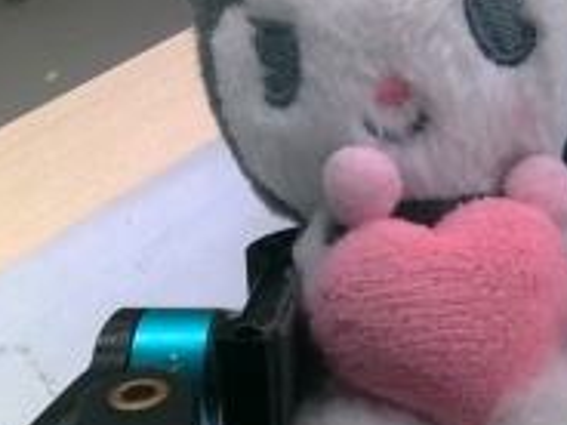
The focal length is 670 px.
The small plush toy at column 423, row 210 is how far from the camera? Use centimeters. Answer: 6.7
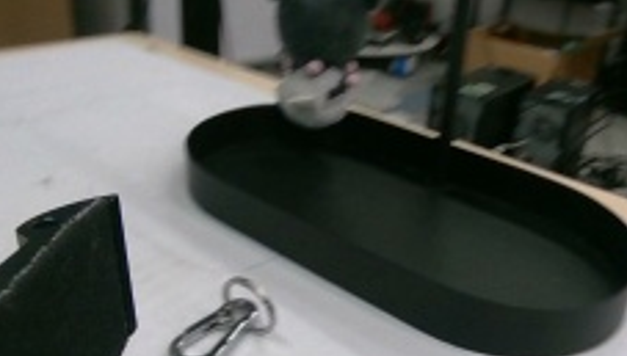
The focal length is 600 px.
The metal carabiner clip at column 222, row 332 is how far from the camera? Use centimeters. Answer: 27.9
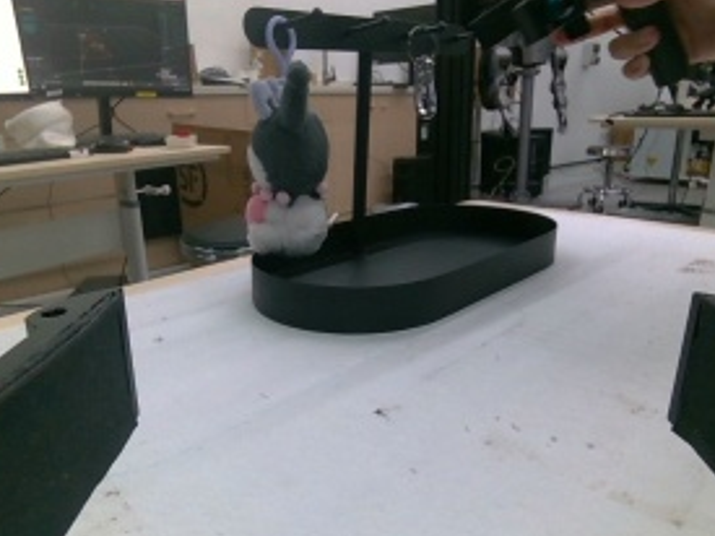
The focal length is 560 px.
The point at column 219, row 66 is how far from the camera? Use centimeters. Answer: 280.6
